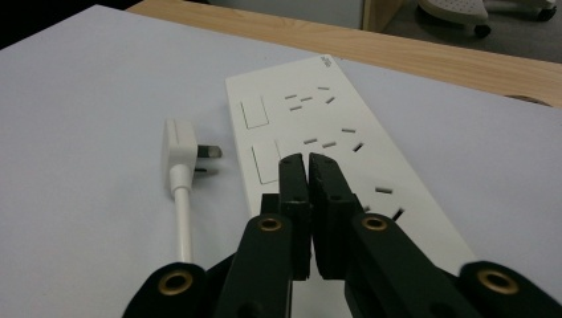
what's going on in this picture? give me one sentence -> a black gripper is held over a white power strip, with a white plug and its cord lying to the left on a pale surface.
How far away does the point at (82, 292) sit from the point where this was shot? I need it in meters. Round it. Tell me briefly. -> I'd say 0.15 meters.
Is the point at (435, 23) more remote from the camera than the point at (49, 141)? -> Yes.
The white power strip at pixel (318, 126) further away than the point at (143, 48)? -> No.
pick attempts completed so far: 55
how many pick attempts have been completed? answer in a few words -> 55 pick attempts
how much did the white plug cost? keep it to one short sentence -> i can't tell its price from the photo.
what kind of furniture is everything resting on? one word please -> table
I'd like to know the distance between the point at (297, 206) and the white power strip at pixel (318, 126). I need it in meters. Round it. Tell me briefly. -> 0.10 meters
